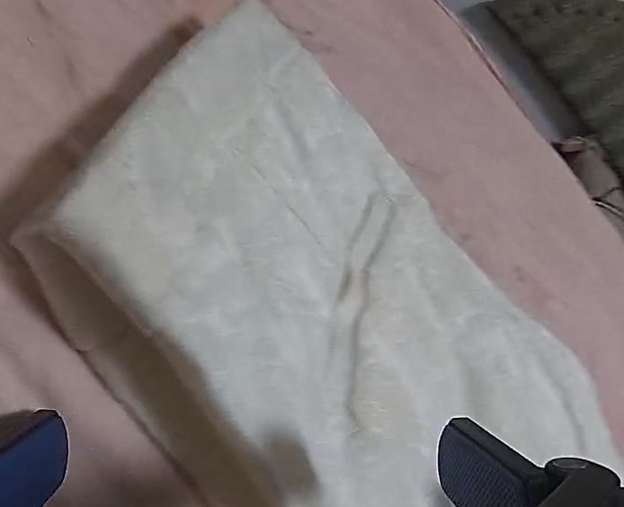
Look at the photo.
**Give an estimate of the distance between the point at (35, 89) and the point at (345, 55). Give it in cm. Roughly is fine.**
22 cm

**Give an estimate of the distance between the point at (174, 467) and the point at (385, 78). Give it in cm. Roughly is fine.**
30 cm

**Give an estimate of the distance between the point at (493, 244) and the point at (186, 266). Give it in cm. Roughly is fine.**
35 cm

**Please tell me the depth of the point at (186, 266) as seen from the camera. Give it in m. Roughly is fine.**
0.17 m

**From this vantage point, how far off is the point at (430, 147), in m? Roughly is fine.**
0.44 m

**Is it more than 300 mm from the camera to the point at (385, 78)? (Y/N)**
Y

